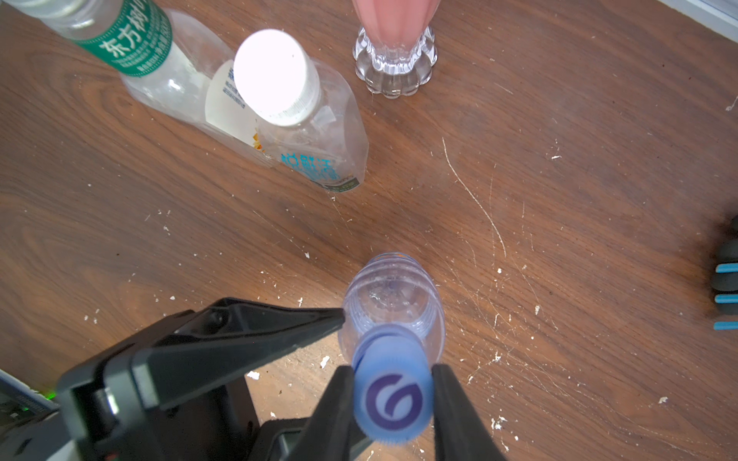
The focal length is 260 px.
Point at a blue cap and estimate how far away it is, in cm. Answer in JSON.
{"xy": [393, 380], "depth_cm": 8.4}
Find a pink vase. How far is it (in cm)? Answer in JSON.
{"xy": [396, 56], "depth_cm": 25.8}
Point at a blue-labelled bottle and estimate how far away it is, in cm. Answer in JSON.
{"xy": [393, 333], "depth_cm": 9.9}
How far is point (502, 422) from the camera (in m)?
0.295
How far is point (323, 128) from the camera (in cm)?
17.0
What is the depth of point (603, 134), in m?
0.306
